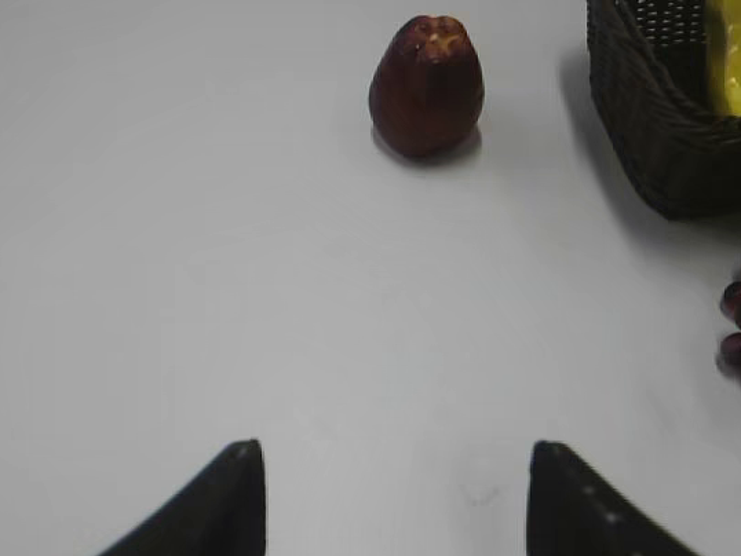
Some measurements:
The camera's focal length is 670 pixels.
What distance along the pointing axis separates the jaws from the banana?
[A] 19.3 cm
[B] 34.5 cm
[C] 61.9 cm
B
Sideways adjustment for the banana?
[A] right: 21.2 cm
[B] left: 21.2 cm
A
